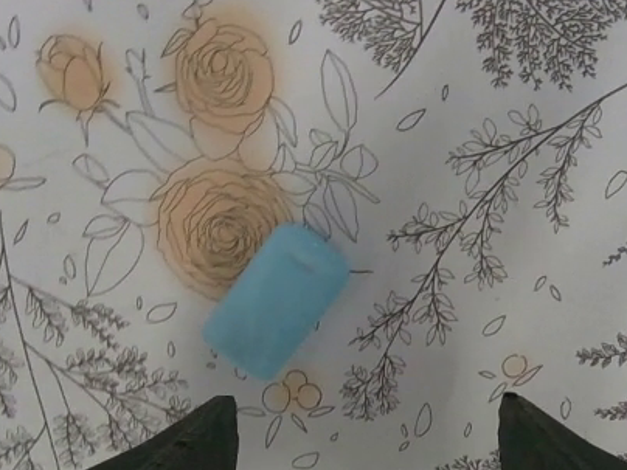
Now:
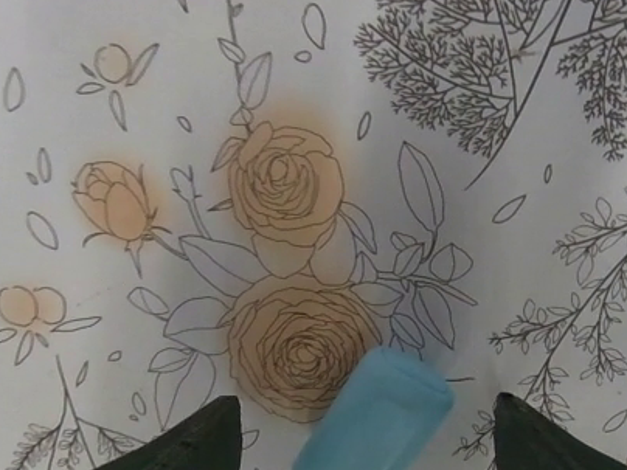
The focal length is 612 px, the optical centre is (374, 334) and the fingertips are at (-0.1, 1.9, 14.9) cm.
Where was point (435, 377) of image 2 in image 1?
[334, 252]
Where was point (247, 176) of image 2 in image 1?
[192, 64]
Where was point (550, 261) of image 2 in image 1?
[443, 170]
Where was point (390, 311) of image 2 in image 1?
[303, 200]
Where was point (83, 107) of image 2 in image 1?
out of view
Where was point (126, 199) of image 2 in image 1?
[83, 72]
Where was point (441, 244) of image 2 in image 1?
[352, 144]
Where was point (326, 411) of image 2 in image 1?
[237, 278]
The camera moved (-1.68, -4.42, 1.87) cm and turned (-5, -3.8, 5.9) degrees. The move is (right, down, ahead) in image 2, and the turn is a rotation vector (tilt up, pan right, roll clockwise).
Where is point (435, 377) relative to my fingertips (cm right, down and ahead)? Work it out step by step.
Match in image 1: (334, 252)
Lens distortion: small
With the camera's turn undone = (334, 252) rotated by (5, 3.8, -5.9) degrees = (363, 200)
Disparity in y = 200 - 377 = -177 px
Pixels from centre = 200 - 334 = -134 px
Depth = (focal length * move down - pixels from centre * move ahead) / disparity = (612 * (-4.42) - (-134) * 1.87) / (-177) = (-2705.04 - (-250.58)) / (-177) = -2454.46 / (-177) = 13.9 cm
Right of the camera = (x - centre x) * depth / focal length = (435 - 374) * 13.9 / 612 = 1.4 cm
Down from the camera = (y - centre y) * depth / focal length = (377 - 334) * 13.9 / 612 = 1.0 cm
From the fingertips = (right, down, depth) - fingertips = (1.4, 1.0, 13.9) - (-0.1, 1.9, 14.9) = (1.5, -0.9, -1.0) cm
Between the fingers? maybe
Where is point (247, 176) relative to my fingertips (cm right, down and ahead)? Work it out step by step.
Match in image 1: (192, 64)
Lens distortion: small
With the camera's turn undone = (192, 64) rotated by (5, 3.8, -5.9) degrees = (199, 22)
Disparity in y = 22 - 176 = -154 px
Pixels from centre = 22 - 334 = -312 px
Depth = (focal length * move down - pixels from centre * move ahead) / disparity = (612 * (-4.42) - (-312) * 1.87) / (-154) = (-2705.04 - (-583.44)) / (-154) = -2121.6 / (-154) = 13.8 cm
Right of the camera = (x - centre x) * depth / focal length = (247 - 374) * 13.8 / 612 = -2.9 cm
Down from the camera = (y - centre y) * depth / focal length = (176 - 334) * 13.8 / 612 = -3.6 cm
From the fingertips = (right, down, depth) - fingertips = (-2.9, -3.6, 13.8) - (-0.1, 1.9, 14.9) = (-2.8, -5.5, -1.1) cm
Between the fingers? no
